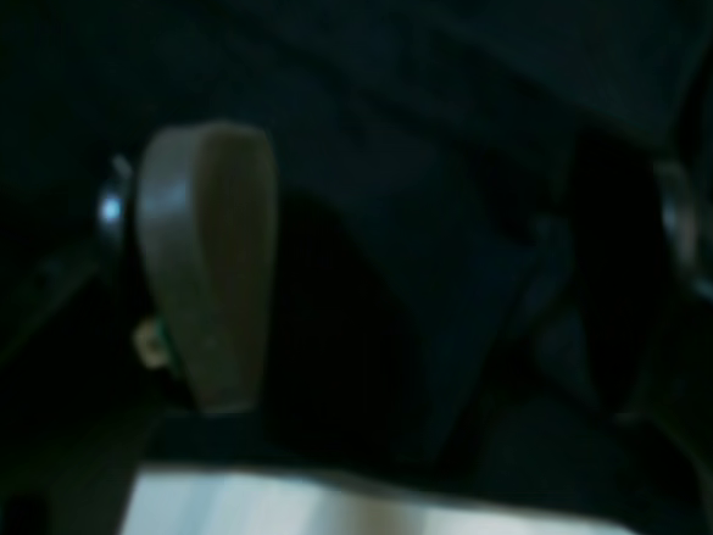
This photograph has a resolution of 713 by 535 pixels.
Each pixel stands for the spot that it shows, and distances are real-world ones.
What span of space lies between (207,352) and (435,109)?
0.076 m

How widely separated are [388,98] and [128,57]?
0.054 meters

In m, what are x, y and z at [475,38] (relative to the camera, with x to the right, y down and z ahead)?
(0.025, -0.048, 0.136)

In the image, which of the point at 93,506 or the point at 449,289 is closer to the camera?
the point at 93,506

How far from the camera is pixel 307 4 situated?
0.454 feet

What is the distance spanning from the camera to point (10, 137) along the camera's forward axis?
0.454 feet

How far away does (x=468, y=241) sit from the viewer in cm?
14.6

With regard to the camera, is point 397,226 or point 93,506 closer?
point 93,506

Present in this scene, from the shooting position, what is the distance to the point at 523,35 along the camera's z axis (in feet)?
0.447

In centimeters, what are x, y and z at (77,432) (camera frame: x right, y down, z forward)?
(-3.1, 1.8, 7.9)

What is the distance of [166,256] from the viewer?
8.3cm

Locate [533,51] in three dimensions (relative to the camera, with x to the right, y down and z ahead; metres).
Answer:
(0.037, -0.046, 0.136)

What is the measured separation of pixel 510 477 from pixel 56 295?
0.376 feet

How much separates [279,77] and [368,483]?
0.094 meters

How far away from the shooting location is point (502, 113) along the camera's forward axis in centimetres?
13.8

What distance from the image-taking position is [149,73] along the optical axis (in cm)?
14.0

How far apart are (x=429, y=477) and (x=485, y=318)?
38mm

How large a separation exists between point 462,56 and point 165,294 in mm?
83

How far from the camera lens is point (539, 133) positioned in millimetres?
138

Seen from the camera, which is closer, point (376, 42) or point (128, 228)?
point (128, 228)

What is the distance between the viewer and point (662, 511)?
16.3cm
